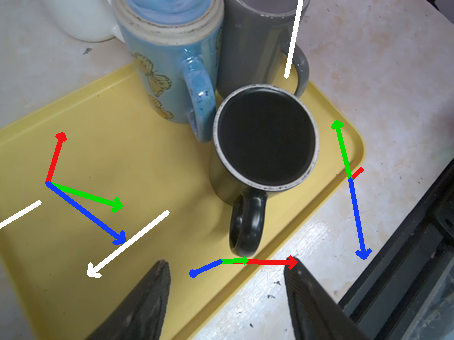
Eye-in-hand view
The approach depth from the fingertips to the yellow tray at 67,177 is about 4.6 inches.
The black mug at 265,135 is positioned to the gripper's right.
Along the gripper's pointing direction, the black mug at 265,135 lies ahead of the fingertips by 2.9 inches.
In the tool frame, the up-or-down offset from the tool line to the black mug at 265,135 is 1.6 inches up.
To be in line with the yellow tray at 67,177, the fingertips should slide 6.6 inches to the left.
